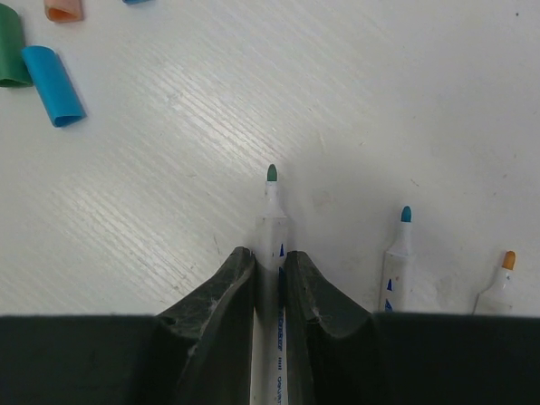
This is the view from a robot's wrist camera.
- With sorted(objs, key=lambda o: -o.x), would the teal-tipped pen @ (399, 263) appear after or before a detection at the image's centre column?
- Before.
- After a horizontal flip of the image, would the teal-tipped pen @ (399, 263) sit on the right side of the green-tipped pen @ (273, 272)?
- No.
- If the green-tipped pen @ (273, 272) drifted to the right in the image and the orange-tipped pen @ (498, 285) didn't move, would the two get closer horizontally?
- Yes.
